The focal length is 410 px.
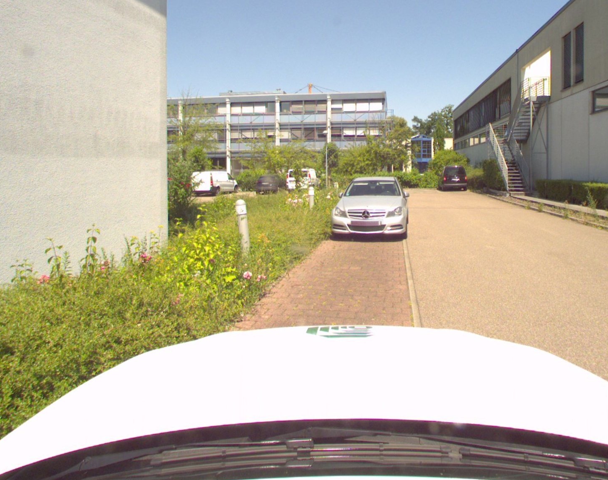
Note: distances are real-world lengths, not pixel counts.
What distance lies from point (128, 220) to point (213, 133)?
3421 centimetres

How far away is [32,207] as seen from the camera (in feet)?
24.4

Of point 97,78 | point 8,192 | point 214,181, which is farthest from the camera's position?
point 214,181

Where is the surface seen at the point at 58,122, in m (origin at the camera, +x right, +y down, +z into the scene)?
(-4.56, -2.17, 7.70)

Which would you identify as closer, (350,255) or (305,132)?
(350,255)

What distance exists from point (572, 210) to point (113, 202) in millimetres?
13550

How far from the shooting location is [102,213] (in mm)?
9039

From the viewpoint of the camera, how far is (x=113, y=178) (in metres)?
9.22

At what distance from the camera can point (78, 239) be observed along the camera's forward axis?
28.0 feet

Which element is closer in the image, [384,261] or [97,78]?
[384,261]

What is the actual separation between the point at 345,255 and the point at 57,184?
5538mm

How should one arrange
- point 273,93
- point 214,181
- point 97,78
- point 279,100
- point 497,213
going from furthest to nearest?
point 273,93 > point 279,100 > point 214,181 > point 497,213 > point 97,78

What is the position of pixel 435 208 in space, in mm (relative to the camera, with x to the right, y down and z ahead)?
(5598, -1316, 16824)

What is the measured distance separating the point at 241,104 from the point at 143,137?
128ft

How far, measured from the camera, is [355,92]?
1770 inches

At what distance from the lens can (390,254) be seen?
302 inches

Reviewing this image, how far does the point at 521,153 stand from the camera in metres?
21.6

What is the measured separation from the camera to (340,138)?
5057cm

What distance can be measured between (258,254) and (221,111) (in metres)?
45.3

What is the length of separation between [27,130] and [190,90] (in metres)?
36.5

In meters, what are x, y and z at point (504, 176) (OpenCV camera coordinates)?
(11.14, -3.40, 21.51)

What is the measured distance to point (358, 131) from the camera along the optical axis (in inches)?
1738

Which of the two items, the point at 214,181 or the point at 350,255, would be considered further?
the point at 214,181
